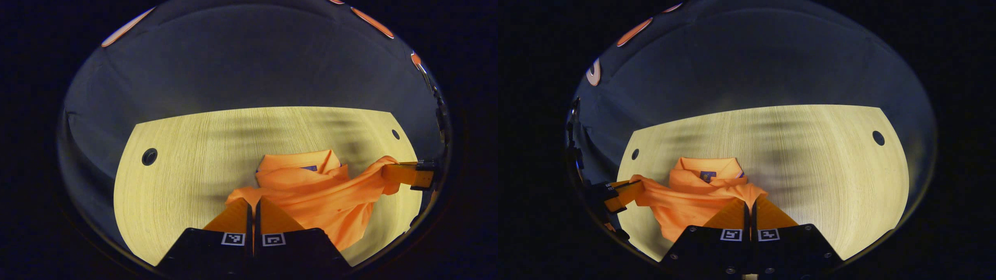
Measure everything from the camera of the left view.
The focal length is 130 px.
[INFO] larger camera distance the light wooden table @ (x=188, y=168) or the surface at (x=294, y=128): The surface at (x=294, y=128)
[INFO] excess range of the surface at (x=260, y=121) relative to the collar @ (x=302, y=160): 8.5 centimetres
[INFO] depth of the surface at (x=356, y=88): 27.8 centimetres
